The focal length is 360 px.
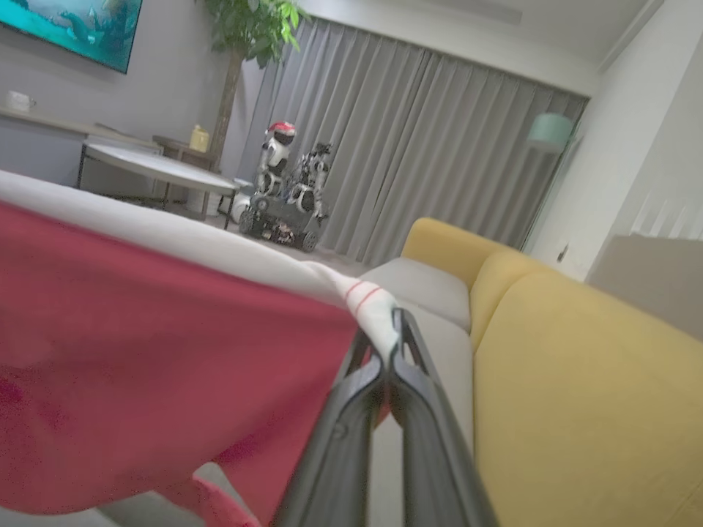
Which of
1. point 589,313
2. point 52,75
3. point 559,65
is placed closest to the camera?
point 589,313

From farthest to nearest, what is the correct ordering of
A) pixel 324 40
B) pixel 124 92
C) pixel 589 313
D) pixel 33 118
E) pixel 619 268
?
pixel 324 40
pixel 124 92
pixel 33 118
pixel 619 268
pixel 589 313

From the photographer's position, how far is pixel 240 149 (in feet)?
12.661

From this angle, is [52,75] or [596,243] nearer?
[596,243]

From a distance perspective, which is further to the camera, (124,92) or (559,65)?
(559,65)

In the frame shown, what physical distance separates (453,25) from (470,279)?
2.372 m

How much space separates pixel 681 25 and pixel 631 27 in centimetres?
99.3

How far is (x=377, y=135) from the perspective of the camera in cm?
362.0

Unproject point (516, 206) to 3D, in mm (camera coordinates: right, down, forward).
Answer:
(1543, -540, 3300)

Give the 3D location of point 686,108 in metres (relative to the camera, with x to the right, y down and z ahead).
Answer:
(1.258, -0.590, 1.258)

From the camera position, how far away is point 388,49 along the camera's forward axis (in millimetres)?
3522

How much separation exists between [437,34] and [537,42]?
87.3 cm

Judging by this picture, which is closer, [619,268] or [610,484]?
[610,484]

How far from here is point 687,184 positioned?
4.141 ft

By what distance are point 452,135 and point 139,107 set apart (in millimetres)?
2535

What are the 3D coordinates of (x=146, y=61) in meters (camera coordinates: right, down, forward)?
(-1.395, -1.379, 2.664)

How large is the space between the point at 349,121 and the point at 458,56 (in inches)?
45.23

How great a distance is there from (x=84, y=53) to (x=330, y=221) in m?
2.221

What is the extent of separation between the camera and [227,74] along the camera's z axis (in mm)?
3284

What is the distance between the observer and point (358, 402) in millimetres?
72

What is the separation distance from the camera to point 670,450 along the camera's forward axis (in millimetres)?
264

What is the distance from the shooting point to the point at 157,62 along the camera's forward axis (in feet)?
8.950

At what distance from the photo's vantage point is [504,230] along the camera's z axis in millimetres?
3347
